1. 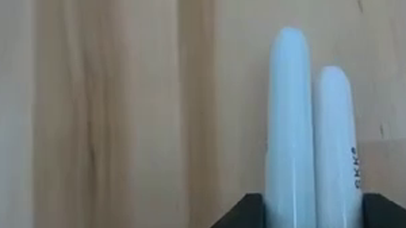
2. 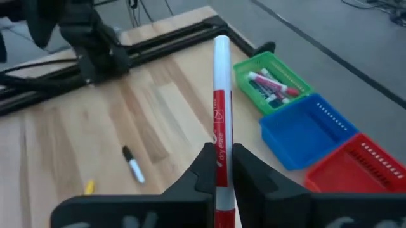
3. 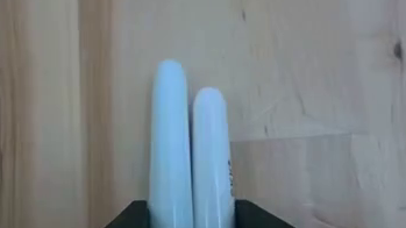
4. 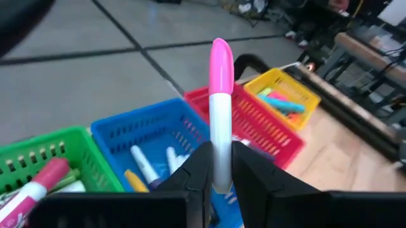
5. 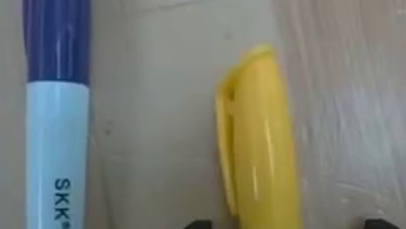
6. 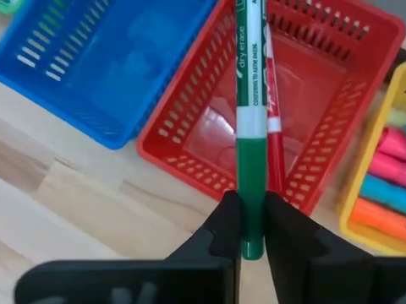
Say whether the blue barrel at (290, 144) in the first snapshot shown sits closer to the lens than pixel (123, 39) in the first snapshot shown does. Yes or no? Yes
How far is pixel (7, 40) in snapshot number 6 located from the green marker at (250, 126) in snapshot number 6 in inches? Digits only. 7.5
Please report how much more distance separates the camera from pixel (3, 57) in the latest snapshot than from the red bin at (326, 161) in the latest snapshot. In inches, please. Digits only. 1.3
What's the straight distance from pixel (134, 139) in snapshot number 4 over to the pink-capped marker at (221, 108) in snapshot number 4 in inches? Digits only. 6.4
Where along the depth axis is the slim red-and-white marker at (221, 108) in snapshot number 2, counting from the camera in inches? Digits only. 4.1
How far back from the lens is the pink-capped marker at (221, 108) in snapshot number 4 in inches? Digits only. 4.2
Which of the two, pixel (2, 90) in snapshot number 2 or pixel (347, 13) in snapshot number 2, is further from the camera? pixel (347, 13) in snapshot number 2
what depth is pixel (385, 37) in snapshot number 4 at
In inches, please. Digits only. 64.0
